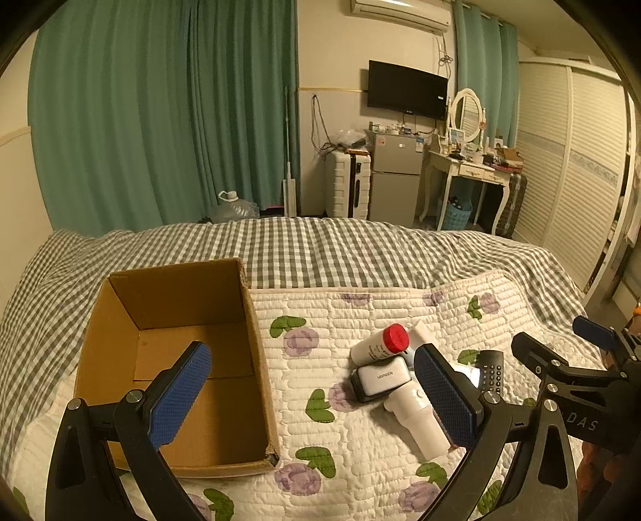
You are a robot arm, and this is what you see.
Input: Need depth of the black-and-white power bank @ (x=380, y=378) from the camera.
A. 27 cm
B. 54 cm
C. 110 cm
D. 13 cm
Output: A
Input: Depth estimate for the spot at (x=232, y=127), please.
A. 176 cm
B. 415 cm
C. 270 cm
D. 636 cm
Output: A
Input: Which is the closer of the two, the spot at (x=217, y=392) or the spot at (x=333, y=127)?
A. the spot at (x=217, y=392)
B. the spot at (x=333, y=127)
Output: A
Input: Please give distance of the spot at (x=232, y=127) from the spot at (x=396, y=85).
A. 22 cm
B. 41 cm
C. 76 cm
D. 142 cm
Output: D
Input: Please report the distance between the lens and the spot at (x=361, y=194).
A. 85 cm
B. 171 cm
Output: B
